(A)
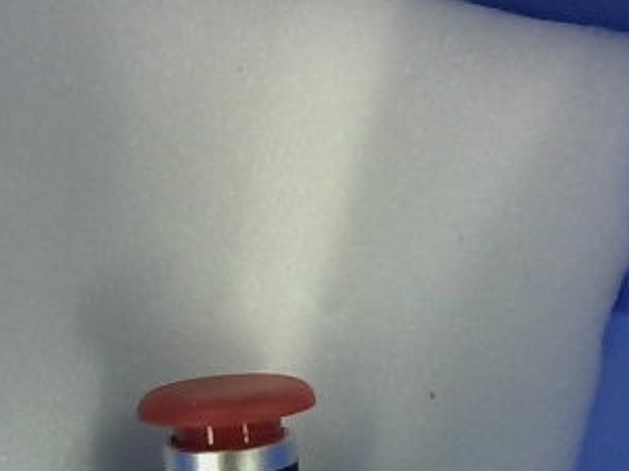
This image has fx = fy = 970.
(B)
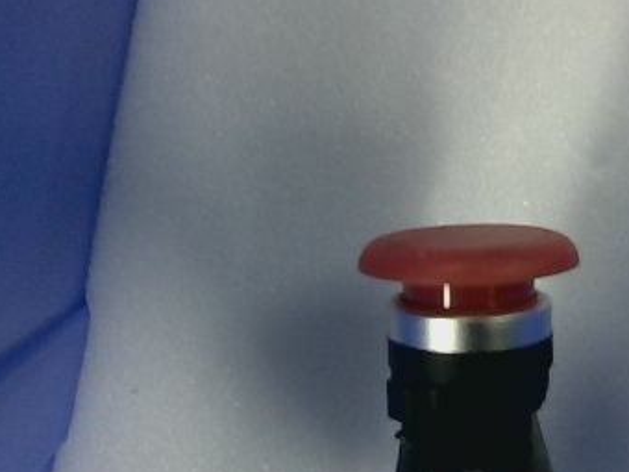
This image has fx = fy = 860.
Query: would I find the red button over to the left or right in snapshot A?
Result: Left
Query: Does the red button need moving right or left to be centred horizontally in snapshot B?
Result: Left
